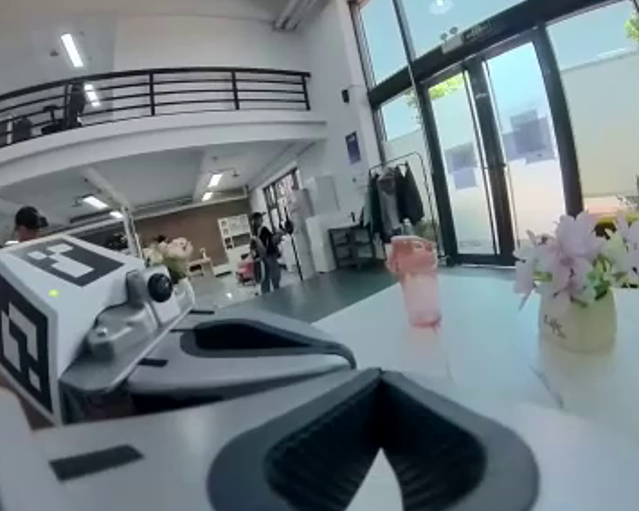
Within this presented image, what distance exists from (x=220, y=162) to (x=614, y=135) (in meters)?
5.509

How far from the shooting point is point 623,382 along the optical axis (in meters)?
0.176

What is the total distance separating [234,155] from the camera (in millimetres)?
4651

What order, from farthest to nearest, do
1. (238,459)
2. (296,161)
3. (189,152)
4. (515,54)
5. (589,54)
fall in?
(296,161) > (189,152) > (515,54) > (589,54) > (238,459)

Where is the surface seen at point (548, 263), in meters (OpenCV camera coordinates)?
(0.284, 0.014, 0.264)

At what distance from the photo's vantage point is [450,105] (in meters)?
2.646

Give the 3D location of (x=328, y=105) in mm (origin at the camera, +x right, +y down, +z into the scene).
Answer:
(63, -2391, 4015)

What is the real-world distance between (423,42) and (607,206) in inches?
110.91

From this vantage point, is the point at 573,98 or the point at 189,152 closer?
the point at 573,98

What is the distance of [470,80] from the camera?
2323mm

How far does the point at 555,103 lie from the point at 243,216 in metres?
5.655

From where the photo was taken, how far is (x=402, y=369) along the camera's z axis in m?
0.392

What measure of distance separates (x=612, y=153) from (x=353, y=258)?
3.569m

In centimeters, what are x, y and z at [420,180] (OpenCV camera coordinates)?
(129.7, -99.2, 330.4)

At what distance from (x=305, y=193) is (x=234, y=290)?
216.0 centimetres

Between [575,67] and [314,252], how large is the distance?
439.7 cm

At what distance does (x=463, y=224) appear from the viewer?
2.966 metres

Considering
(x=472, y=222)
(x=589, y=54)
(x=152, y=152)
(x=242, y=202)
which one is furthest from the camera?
(x=242, y=202)

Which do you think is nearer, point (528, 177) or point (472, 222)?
point (528, 177)

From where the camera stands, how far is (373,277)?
3.536 metres

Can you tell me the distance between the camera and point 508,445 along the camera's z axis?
0.164 ft

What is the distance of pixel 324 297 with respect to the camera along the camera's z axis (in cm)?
335.4

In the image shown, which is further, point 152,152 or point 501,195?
point 152,152
